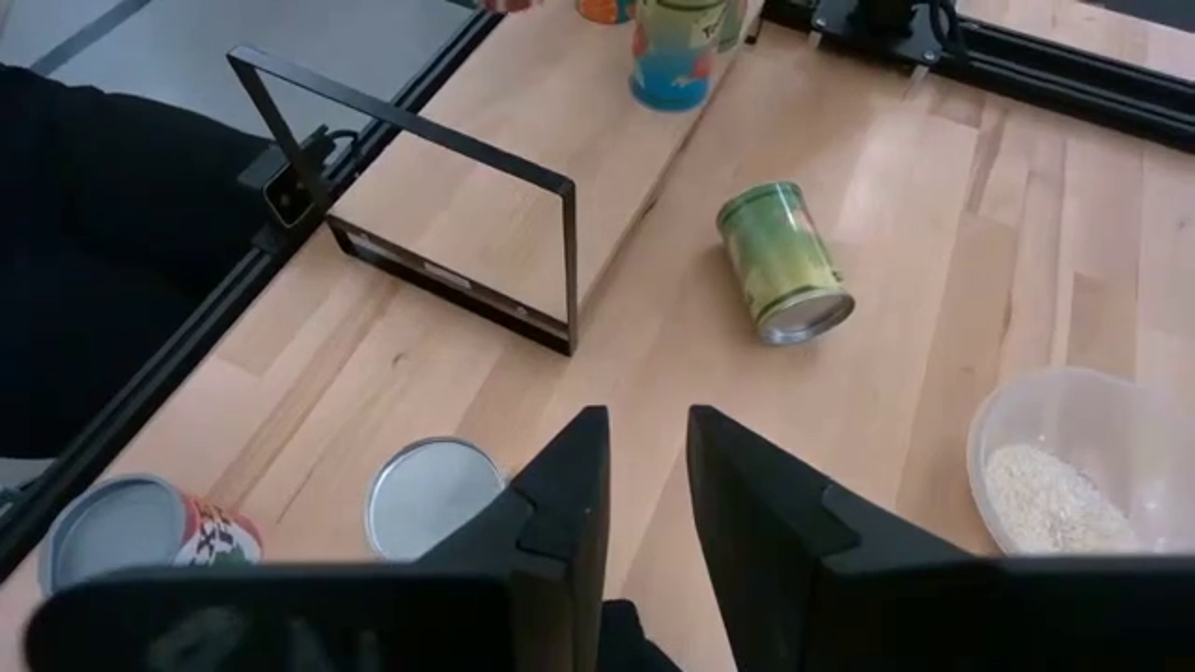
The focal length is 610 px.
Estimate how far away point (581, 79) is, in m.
0.505
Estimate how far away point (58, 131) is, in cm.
55.9
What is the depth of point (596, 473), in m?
0.078
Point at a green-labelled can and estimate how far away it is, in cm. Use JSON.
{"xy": [798, 299], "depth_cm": 39.3}
